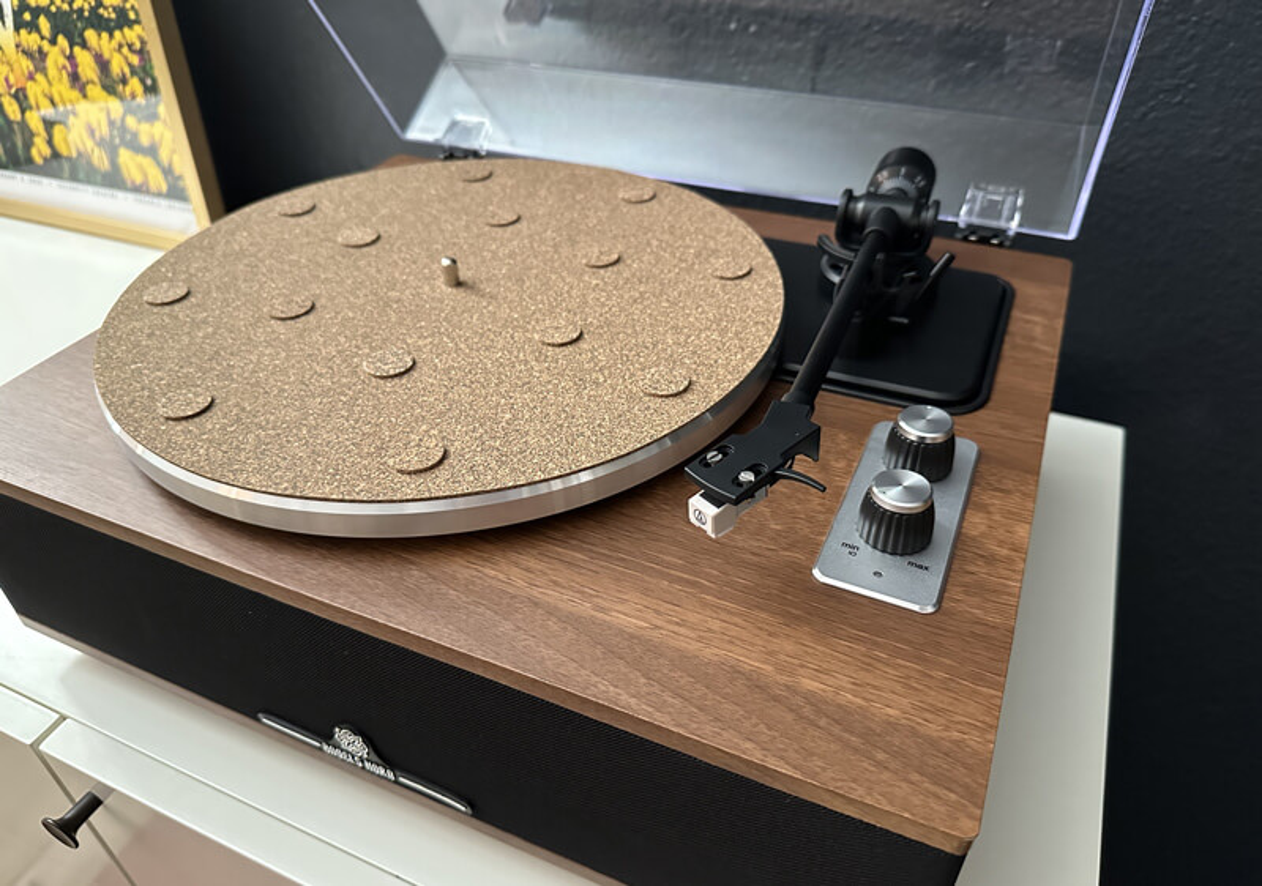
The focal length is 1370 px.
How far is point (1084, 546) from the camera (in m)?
0.67
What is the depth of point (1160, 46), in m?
0.68
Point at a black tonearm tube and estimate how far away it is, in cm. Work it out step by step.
Position in the image: (858, 287)
Edge pixels: (710, 533), (928, 158)
Size in the image = √((928 − 710)² + (533 − 158)²) = 434 px
Actual size ≈ 17.1 cm
Depth = focal length × actual size / size in the image = 1370 × 17.1 / 434 = 54.0 cm
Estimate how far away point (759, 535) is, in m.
0.51
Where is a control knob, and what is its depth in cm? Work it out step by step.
Position in the image: (898, 513)
Edge pixels: (892, 552), (903, 470)
Size in the image = √((903 − 892)² + (552 − 470)²) = 83 px
Actual size ≈ 3.0 cm
Depth = focal length × actual size / size in the image = 1370 × 3.0 / 83 = 49.5 cm
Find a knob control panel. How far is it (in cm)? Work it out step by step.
Position in the image: (901, 513)
Edge pixels: (871, 596), (939, 409)
Size in the image = √((939 − 871)² + (596 − 409)²) = 199 px
Actual size ≈ 7.2 cm
Depth = focal length × actual size / size in the image = 1370 × 7.2 / 199 = 49.6 cm
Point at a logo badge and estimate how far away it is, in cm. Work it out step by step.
Position in the image: (363, 759)
Edge pixels: (261, 711), (472, 809)
Size in the image = √((472 − 261)² + (809 − 711)²) = 233 px
Actual size ≈ 9.3 cm
Depth = focal length × actual size / size in the image = 1370 × 9.3 / 233 = 54.7 cm
